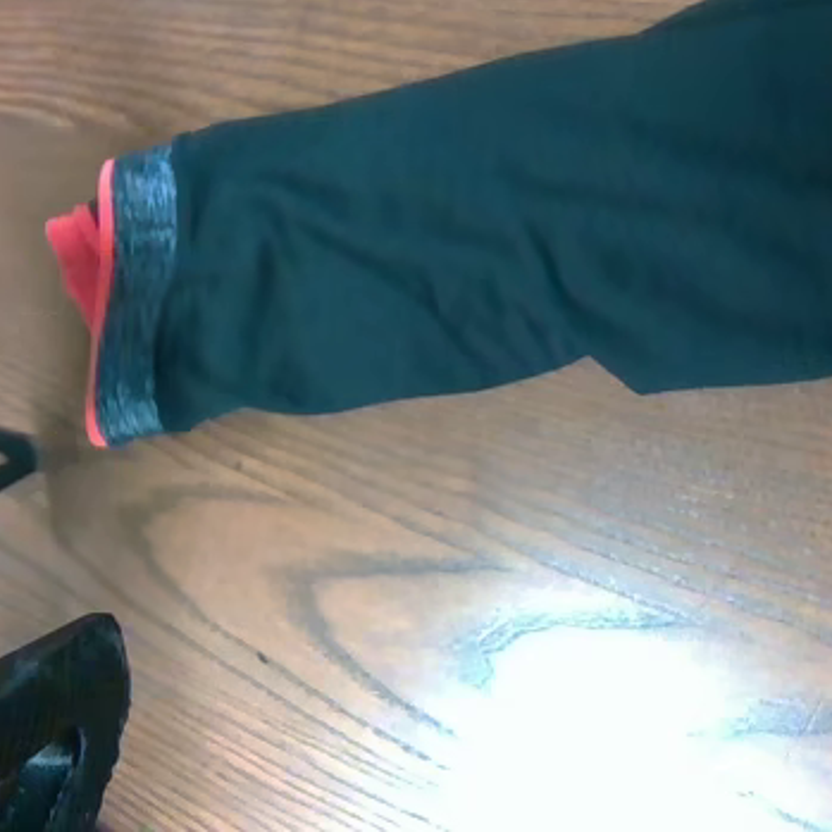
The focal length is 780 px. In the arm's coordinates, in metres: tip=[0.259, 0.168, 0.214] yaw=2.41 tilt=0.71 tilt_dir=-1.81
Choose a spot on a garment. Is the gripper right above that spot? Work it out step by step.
Garment: pixel (709, 213)
Spot straight below the gripper: (727, 588)
Offset right in the picture: about -0.001 m
Offset up in the picture: about 0.152 m
Picture right, in the arm's axes = (cos(yaw), sin(yaw)) = (cos(2.41), sin(2.41)) = (-0.744, 0.668)
Picture up, in the arm's axes = (-sin(yaw), cos(yaw)) = (-0.668, -0.744)
Move = offset right * picture right + offset up * picture up = -0.001 * (-0.744, 0.668) + 0.152 * (-0.668, -0.744) = (-0.101, -0.114) m
Goal = tip + move = (0.259, 0.168) + (-0.101, -0.114) = (0.158, 0.054) m
Distance to move = sqrt((-0.101)^2 + (-0.114)^2) = 0.152 m
Lined up (within 0.02 m)? 0.152 >= 0.02, so no
